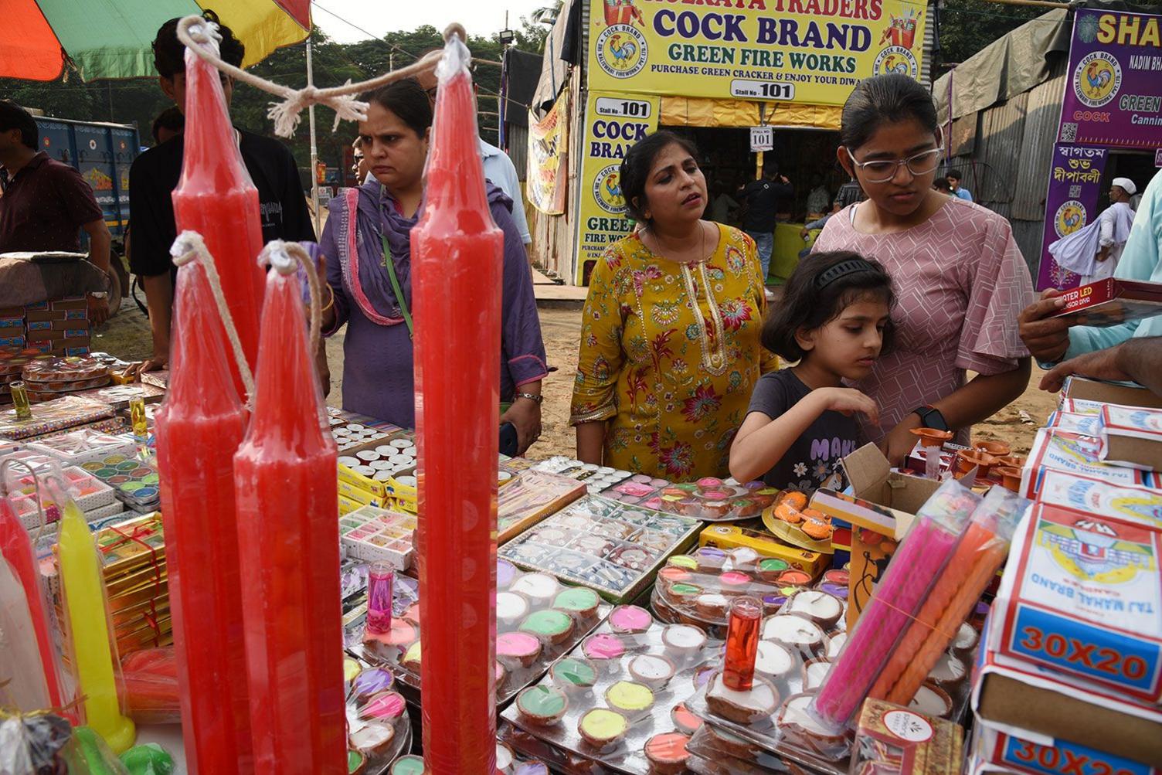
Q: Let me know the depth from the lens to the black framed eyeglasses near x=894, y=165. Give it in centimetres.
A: Somewhere near 130.9 cm.
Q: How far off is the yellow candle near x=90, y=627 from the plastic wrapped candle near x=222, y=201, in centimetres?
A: Estimated: 35.3 cm.
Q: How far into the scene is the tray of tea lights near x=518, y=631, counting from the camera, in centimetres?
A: Roughly 87.2 cm from the viewpoint.
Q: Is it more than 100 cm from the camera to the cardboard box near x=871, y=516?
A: no
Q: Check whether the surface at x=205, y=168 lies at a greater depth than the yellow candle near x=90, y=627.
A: no
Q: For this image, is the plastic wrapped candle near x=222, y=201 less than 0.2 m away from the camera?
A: no
